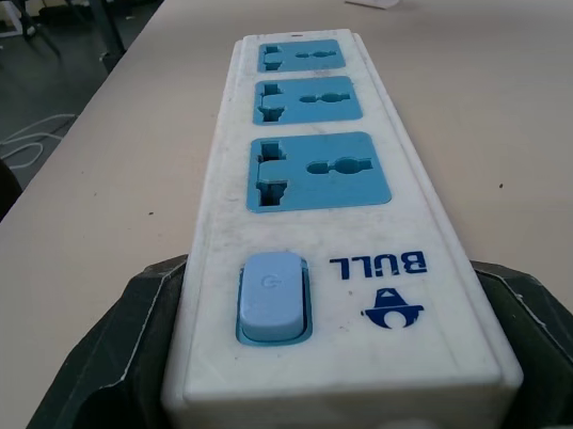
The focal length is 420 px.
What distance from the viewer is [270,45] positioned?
18.4 centimetres

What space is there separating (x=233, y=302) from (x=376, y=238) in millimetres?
31

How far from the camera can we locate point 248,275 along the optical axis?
0.07 meters

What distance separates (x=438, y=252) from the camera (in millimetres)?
80

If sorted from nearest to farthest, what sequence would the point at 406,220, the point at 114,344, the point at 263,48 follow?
the point at 114,344, the point at 406,220, the point at 263,48

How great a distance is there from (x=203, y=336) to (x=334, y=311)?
0.073 feet

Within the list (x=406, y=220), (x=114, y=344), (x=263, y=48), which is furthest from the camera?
(x=263, y=48)

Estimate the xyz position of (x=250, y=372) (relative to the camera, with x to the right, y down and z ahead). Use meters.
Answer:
(-0.006, 0.024, 0.063)

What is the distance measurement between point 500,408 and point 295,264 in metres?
0.04

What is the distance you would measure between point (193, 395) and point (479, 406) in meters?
0.04

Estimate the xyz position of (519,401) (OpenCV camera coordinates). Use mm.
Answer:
(37, 30, 65)

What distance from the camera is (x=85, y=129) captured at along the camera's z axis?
23.9 centimetres

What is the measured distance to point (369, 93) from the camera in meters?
0.14

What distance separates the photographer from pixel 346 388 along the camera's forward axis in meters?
0.06

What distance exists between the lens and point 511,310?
7.0 centimetres

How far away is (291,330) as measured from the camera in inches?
2.65

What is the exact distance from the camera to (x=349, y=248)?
0.08 m

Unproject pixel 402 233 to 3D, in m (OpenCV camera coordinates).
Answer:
(0.023, 0.004, 0.084)

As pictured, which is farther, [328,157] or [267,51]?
[267,51]

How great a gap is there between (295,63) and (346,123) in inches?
2.05

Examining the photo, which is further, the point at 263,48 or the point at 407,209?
the point at 263,48

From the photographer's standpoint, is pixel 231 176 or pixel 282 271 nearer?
pixel 282 271

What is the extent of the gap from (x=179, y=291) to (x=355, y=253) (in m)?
0.03
